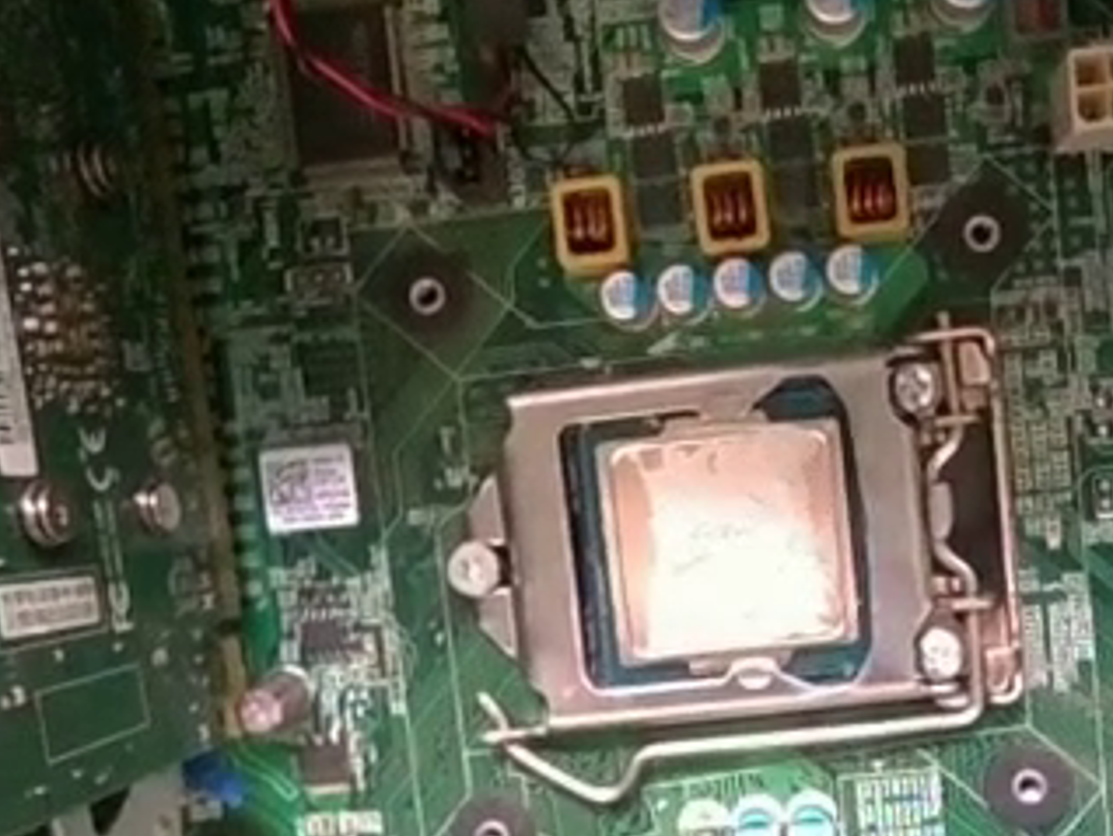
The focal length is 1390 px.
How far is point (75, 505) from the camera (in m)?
0.150
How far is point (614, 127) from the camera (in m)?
0.184
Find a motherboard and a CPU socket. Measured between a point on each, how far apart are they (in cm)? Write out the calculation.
Motherboard: at (614, 334), depth ≈ 18.5 cm
CPU socket: at (736, 561), depth ≈ 18.4 cm
Gap across the image ≈ 3.5 cm
Depth gap = 18.5 - 18.4 = 0.1 cm
Total distance = √(gap across the image² + depth gap²) = √(3.5² + 0.1²) = 3.5 cm
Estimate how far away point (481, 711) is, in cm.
19.2
